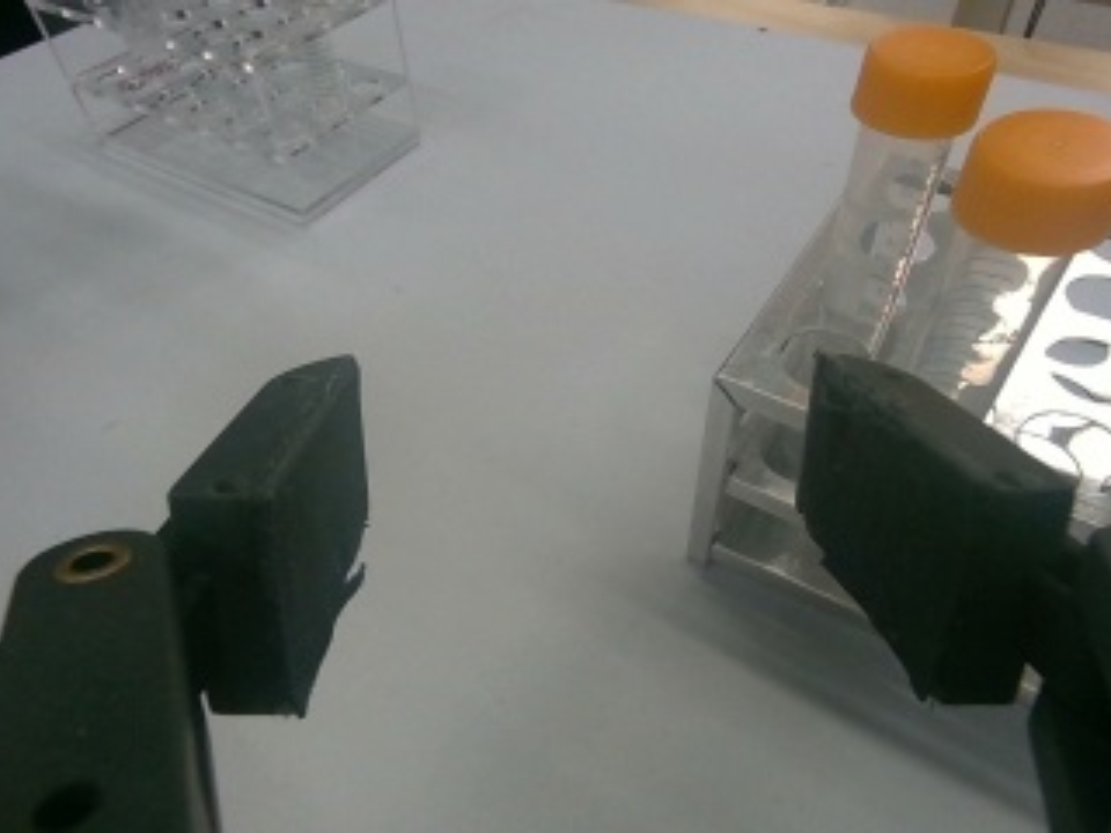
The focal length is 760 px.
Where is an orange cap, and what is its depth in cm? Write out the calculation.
Location: (928, 71)
Edge pixels: (866, 64), (982, 100)
Apparent size = √((982 - 866)² + (100 - 64)²) = 121 px
Real size ≈ 2.0 cm
Distance from the camera = focal length × real size / apparent size = 760 × 2.0 / 121 = 12.6 cm
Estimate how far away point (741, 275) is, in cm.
28.8
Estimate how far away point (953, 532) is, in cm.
7.3
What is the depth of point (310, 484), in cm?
8.0
